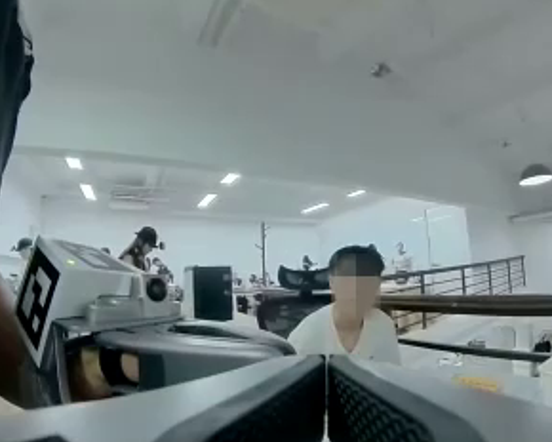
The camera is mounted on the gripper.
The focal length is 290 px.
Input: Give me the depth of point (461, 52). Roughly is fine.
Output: ~2.6 m.
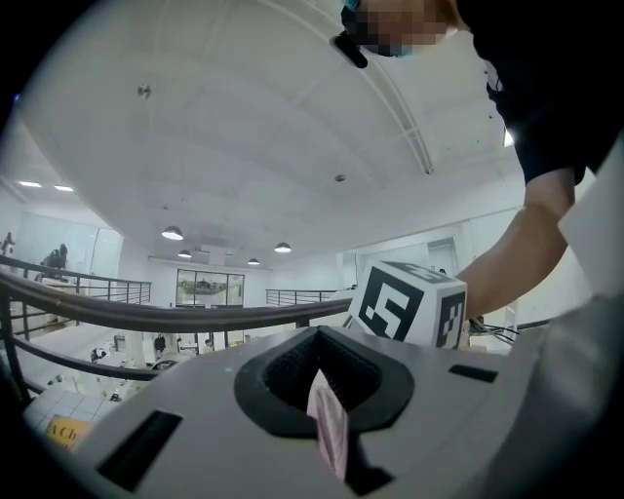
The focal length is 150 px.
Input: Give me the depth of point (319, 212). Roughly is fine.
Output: ~4.9 m.
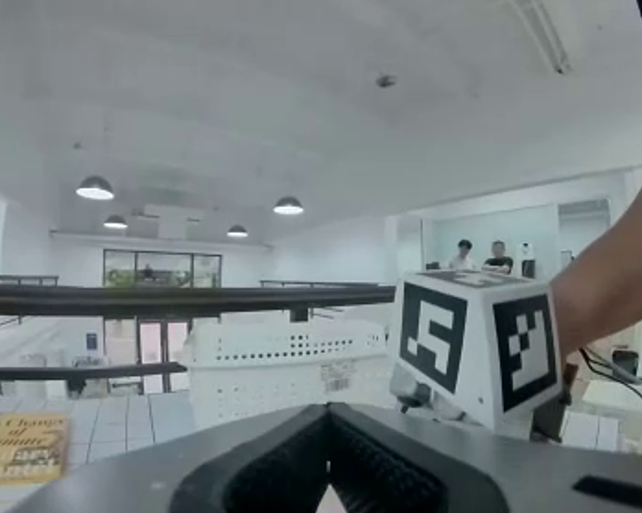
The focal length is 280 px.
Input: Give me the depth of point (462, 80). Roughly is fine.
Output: ~3.1 m.
